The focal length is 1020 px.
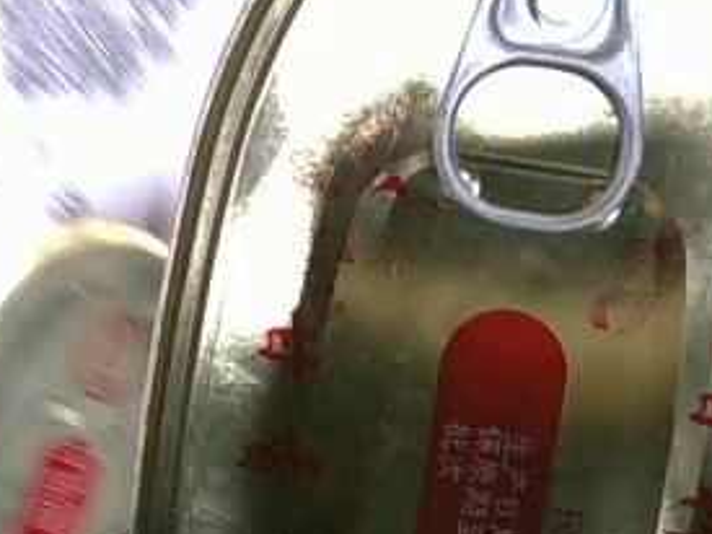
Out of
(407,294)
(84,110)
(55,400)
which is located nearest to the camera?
(407,294)

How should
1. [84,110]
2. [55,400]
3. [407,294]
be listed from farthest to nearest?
[84,110]
[55,400]
[407,294]

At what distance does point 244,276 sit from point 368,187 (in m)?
0.016

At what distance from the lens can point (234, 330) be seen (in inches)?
4.25

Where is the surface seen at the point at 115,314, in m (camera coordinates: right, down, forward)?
(-0.052, 0.011, 0.228)

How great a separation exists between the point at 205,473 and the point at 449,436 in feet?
0.084

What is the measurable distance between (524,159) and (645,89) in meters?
0.014

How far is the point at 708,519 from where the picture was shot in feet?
0.322

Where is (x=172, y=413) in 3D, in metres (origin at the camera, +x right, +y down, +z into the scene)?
(-0.019, 0.016, 0.108)

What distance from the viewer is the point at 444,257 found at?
0.349 feet

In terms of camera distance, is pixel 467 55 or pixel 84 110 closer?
pixel 467 55

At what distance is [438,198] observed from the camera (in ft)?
0.352

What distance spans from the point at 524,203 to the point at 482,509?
3.2 centimetres

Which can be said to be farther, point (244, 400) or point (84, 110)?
point (84, 110)

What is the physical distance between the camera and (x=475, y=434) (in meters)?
0.104

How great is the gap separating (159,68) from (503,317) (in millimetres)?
190

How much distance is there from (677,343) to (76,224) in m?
0.202

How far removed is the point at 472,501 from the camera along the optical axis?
0.338 ft

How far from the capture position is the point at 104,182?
0.896 feet

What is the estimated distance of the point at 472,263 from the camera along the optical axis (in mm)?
106

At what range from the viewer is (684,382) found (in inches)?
3.96

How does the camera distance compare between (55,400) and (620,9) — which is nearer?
(620,9)

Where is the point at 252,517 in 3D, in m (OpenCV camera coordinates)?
(-0.011, 0.026, 0.106)
